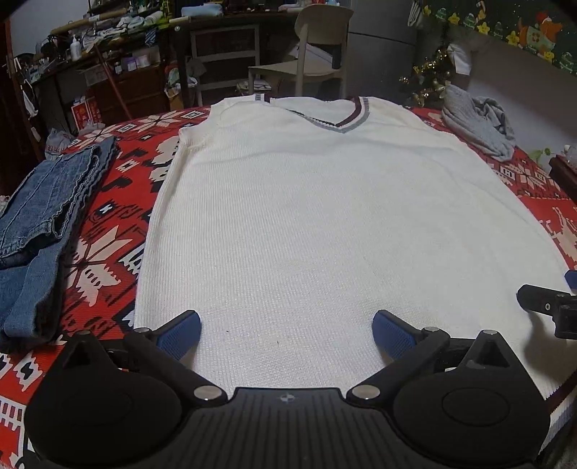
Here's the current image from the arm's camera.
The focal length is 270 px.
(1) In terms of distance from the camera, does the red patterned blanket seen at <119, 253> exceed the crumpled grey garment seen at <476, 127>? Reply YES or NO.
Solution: NO
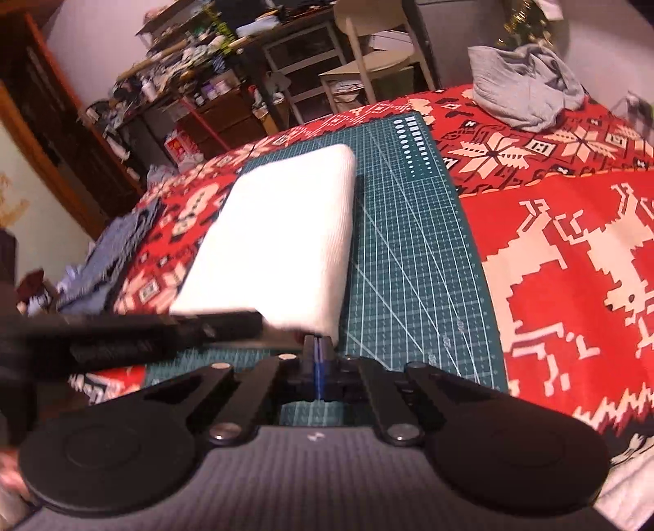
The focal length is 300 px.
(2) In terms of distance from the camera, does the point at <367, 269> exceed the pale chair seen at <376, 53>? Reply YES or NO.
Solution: NO
